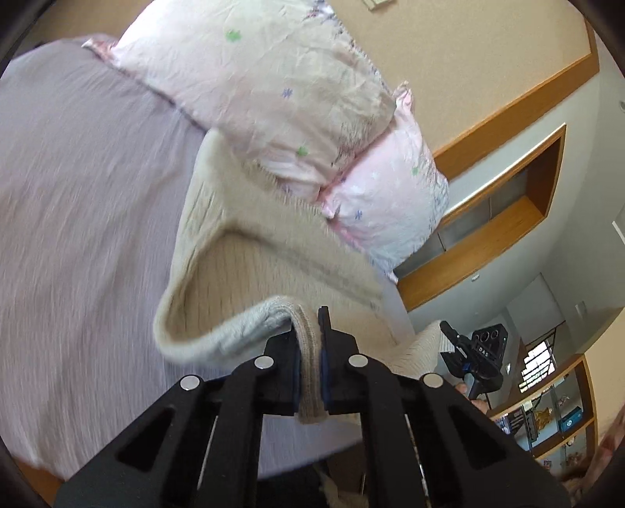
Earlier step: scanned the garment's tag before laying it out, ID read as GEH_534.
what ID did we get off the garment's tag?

GEH_534

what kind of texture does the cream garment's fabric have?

ribbed

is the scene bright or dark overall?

bright

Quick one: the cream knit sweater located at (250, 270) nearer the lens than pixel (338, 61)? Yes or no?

Yes.

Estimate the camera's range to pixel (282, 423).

About 0.165 m.

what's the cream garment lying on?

the bed

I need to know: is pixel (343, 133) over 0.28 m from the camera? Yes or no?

Yes.

